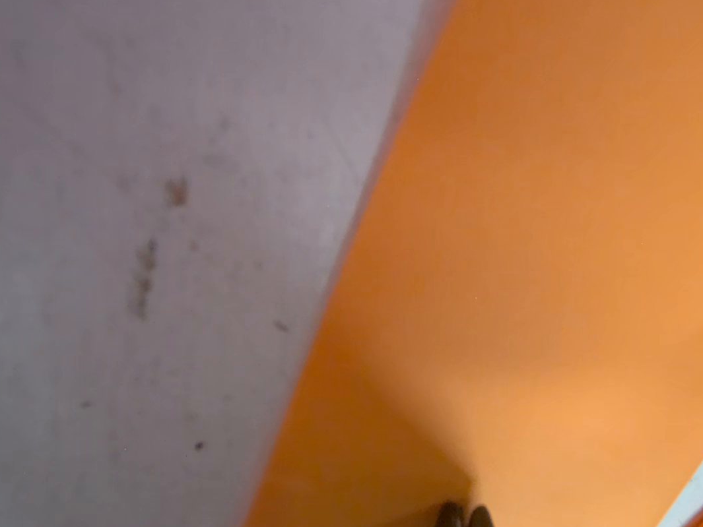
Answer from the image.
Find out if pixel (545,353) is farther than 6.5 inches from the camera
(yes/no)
no

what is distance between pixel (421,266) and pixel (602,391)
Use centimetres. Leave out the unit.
5

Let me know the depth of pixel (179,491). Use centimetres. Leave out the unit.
8

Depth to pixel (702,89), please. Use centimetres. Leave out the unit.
6

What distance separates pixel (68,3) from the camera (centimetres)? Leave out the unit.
5

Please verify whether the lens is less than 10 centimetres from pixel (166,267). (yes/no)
yes

